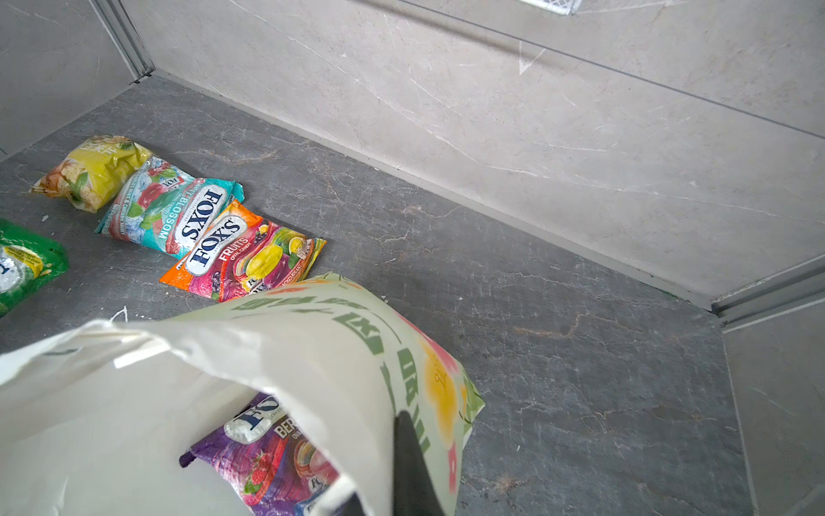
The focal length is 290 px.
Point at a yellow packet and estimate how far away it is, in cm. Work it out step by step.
Position in the image: (90, 176)
Edge pixels: (72, 151), (113, 196)
Apparent span = sqrt((113 - 72)**2 + (196 - 151)**2) = 61 px
Physical span ~ 8.0 cm
Depth = focal length * physical span / apparent span = 290 * 8.0 / 61 = 38.0 cm
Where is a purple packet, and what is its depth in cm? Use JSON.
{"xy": [259, 452], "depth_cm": 22.3}
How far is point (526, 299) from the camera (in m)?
0.415
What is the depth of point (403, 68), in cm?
40.4
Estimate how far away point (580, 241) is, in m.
0.477
